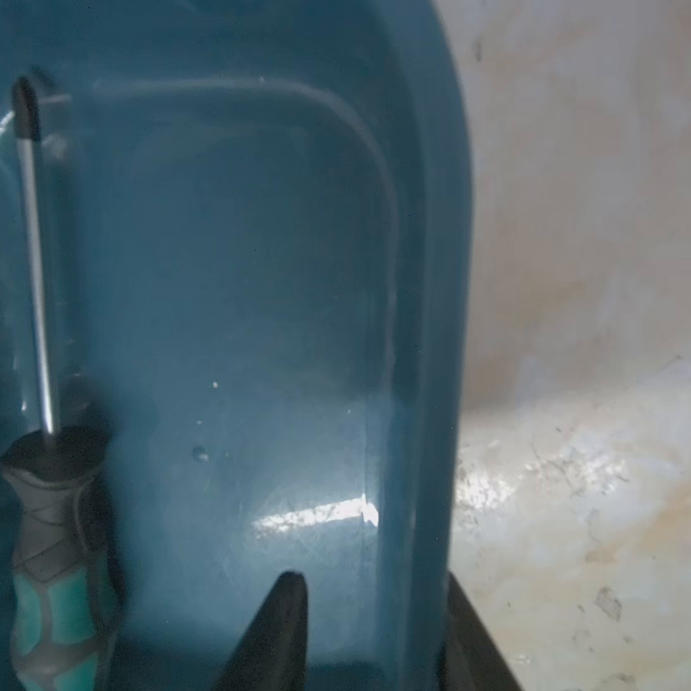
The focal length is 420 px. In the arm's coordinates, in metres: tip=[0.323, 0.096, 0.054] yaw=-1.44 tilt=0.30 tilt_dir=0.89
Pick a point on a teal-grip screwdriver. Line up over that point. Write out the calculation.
Teal-grip screwdriver: at (66, 623)
Spot straight below the gripper: (396, 471)
Offset right in the image ~ -0.108 m
Offset up in the image ~ -0.053 m
Image right, in the arm's axes = (cos(yaw), sin(yaw)) = (cos(-1.44), sin(-1.44)) = (0.130, -0.991)
Image up, in the arm's axes = (-sin(yaw), cos(yaw)) = (0.991, 0.130)
Move = offset right * image right + offset up * image up = -0.108 * (0.130, -0.991) + (-0.053) * (0.991, 0.130) = (-0.067, 0.100) m
Goal = tip + move = (0.323, 0.096) + (-0.067, 0.100) = (0.256, 0.196) m
Distance to move = sqrt((-0.067)**2 + 0.100**2) = 0.120 m
Lined up before moving (within 0.02 m)? 0.120 >= 0.02, so no
